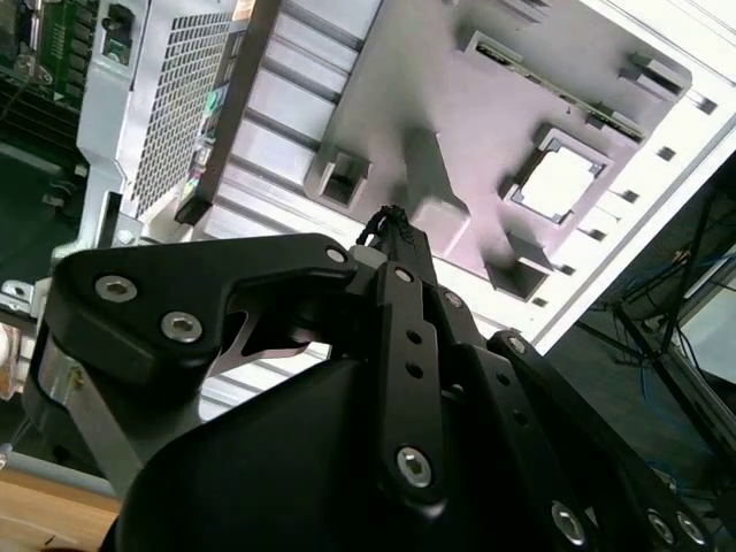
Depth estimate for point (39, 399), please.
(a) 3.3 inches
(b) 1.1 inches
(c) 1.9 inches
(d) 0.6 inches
a
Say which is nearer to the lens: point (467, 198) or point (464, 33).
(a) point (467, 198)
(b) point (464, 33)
b
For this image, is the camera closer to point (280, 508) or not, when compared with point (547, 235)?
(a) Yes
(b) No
a
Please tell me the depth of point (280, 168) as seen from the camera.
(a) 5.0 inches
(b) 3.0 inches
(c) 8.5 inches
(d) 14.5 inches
d
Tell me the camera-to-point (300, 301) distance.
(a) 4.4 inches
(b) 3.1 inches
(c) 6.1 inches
a
